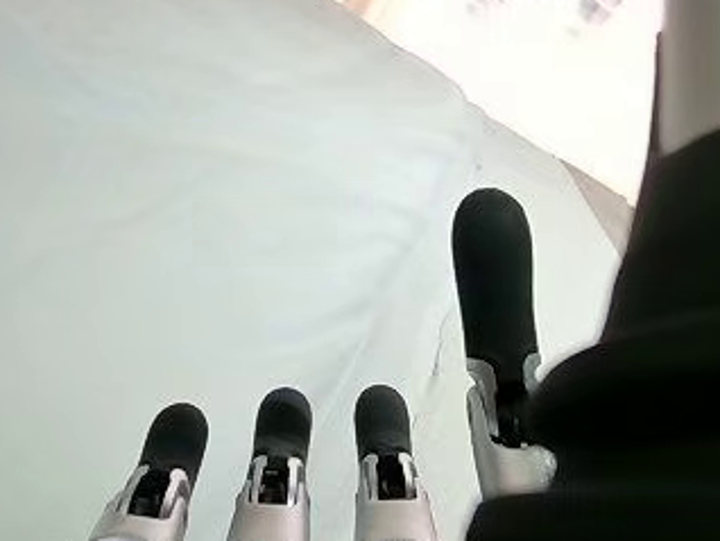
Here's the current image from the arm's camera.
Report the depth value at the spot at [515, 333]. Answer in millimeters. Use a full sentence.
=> The distance between the lens and the spot at [515, 333] is 110mm.
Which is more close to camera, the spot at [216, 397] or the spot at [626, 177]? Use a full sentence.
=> From the camera's viewpoint, the closer of the spot at [216, 397] and the spot at [626, 177] is the spot at [216, 397].
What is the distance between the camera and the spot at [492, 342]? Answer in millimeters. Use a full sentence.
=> Relative to the camera, the spot at [492, 342] sits at a depth of 111mm.
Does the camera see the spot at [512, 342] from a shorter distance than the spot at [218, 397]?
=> yes
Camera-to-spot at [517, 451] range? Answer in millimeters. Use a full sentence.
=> The camera is separated from the spot at [517, 451] by 107mm.
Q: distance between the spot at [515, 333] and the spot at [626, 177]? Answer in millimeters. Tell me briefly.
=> Straight-line distance, the spot at [515, 333] to the spot at [626, 177]: 3274mm.
